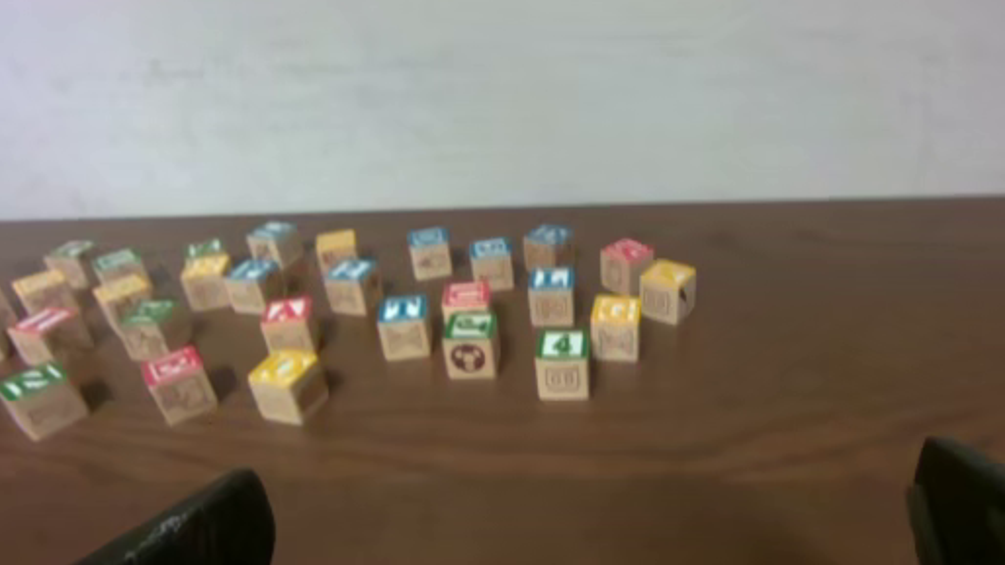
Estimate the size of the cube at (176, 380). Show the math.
True size ≈ 4.1 cm
Edges: (166, 354), (192, 417)
Size in the image = √((192 − 166)² + (417 − 354)²) = 68 px
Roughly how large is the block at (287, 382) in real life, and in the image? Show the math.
True size ≈ 4.4 cm
Edges: (278, 353), (301, 423)
Size in the image = √((301 − 278)² + (423 − 353)²) = 74 px
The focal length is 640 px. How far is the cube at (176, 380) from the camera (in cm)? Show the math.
Distance from the camera = focal length × true size ÷ size in the image = 640 × 4.1 ÷ 68 = 38.6 cm
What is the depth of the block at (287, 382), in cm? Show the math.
Distance from the camera = focal length × true size ÷ size in the image = 640 × 4.4 ÷ 74 = 38.1 cm
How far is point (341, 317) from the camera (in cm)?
46.8
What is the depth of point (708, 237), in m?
0.558
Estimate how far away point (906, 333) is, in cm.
42.1
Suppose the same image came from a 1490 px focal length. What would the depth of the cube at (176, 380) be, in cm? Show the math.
Distance from the camera = focal length × true size ÷ size in the image = 1490 × 4.1 ÷ 68 = 89.8 cm
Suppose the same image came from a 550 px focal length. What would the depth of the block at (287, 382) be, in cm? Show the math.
Distance from the camera = focal length × true size ÷ size in the image = 550 × 4.4 ÷ 74 = 32.7 cm
